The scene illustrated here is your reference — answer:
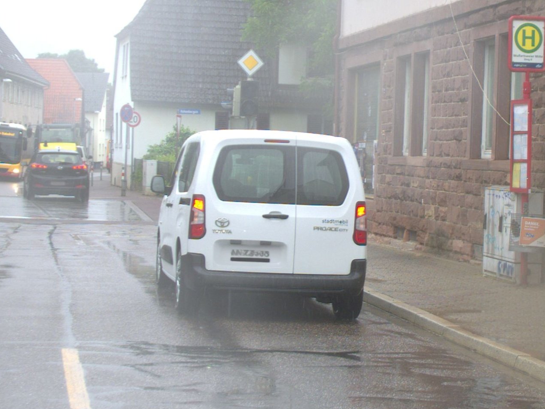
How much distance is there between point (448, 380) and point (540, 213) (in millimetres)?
6690

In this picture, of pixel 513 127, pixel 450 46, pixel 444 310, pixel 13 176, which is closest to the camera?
pixel 444 310

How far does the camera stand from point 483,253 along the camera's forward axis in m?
20.1

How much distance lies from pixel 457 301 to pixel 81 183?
26.4 m

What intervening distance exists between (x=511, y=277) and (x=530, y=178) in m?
1.44

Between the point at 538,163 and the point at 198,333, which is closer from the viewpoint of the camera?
the point at 198,333

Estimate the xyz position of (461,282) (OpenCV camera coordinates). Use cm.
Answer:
(227, 92, 1768)

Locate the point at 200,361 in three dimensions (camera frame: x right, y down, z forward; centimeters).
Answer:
(-54, 118, 1117)

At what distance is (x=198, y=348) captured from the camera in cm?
1327

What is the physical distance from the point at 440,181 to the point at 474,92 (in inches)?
80.5

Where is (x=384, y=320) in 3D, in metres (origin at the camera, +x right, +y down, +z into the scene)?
(1.11, 1.14, 14.58)

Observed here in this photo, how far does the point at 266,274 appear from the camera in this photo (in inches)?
533

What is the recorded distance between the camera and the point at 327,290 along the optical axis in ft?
44.3

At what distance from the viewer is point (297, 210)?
13.5 m

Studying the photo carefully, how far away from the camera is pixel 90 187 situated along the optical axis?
134 feet

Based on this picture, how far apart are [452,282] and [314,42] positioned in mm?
38641

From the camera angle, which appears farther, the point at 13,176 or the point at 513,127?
the point at 13,176

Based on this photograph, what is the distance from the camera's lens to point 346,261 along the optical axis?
13.6 meters

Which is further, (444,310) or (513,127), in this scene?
(513,127)

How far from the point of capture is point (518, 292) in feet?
54.2

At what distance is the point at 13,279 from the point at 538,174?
20.3ft

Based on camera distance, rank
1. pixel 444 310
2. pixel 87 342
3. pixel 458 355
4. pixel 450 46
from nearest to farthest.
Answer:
pixel 87 342
pixel 458 355
pixel 444 310
pixel 450 46

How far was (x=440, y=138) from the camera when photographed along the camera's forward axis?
23259mm
